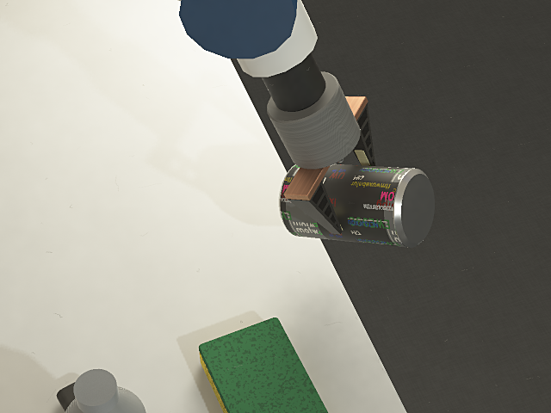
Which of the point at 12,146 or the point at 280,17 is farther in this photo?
the point at 12,146

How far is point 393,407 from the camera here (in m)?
0.941

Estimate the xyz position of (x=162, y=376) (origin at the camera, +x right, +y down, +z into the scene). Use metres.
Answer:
(-0.097, 0.146, 0.965)

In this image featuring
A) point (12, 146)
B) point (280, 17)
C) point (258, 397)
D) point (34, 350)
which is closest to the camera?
point (280, 17)

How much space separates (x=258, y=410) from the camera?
91.2 cm

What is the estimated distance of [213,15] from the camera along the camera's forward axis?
78.9 cm

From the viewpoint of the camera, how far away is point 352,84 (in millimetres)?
2530

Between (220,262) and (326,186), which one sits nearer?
(326,186)

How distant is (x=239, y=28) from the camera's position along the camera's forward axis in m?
0.798

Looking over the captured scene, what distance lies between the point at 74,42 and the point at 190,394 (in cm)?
47.9

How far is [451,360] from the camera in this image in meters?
2.049

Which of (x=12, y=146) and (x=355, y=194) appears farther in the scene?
(x=12, y=146)

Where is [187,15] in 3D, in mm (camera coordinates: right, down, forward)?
(-62, -134, 791)

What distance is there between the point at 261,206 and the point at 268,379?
212mm

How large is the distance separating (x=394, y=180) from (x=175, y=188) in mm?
273

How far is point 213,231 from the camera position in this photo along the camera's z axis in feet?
3.510

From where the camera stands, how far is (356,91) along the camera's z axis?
2515 mm

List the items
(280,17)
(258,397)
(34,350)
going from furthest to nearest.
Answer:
(34,350) → (258,397) → (280,17)

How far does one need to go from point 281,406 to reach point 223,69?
440mm

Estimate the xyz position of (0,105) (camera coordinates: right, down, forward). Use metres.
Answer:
(-0.291, -0.107, 1.187)

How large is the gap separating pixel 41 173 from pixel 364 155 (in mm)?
348

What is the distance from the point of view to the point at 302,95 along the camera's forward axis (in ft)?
2.834

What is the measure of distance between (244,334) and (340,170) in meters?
0.162
